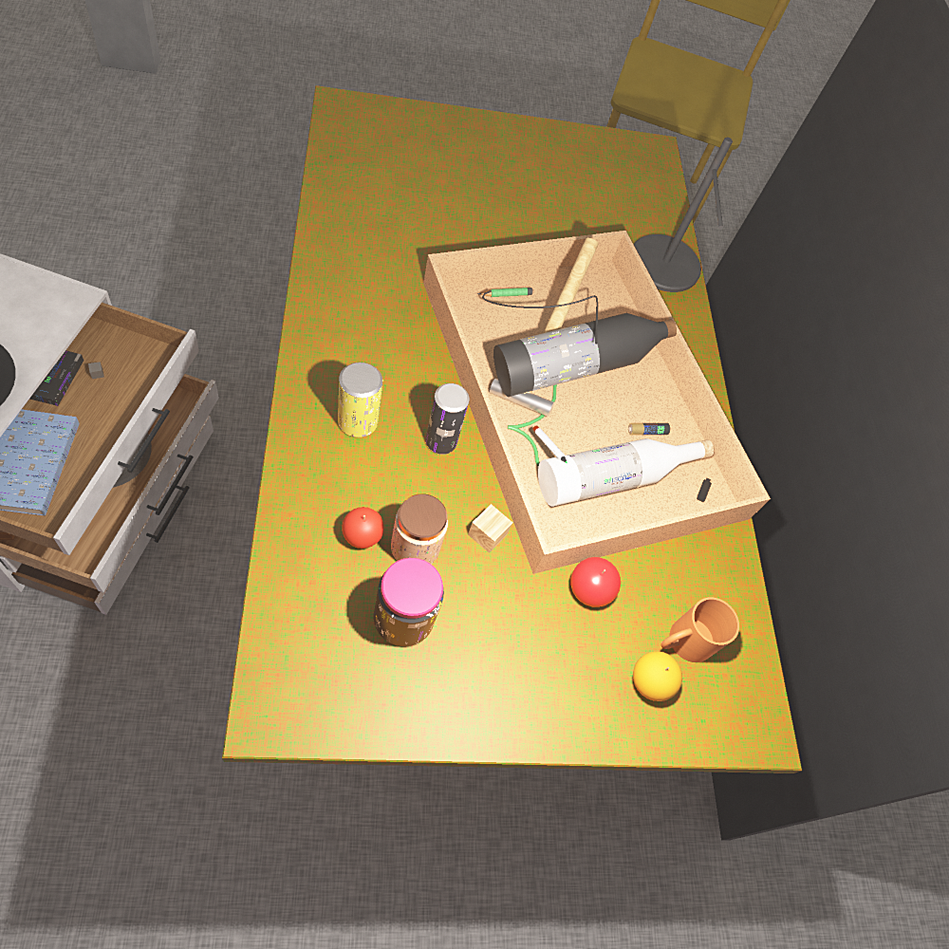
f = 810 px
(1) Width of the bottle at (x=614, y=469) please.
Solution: 0.07 m
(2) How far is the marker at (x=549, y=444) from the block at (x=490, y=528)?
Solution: 0.17 m
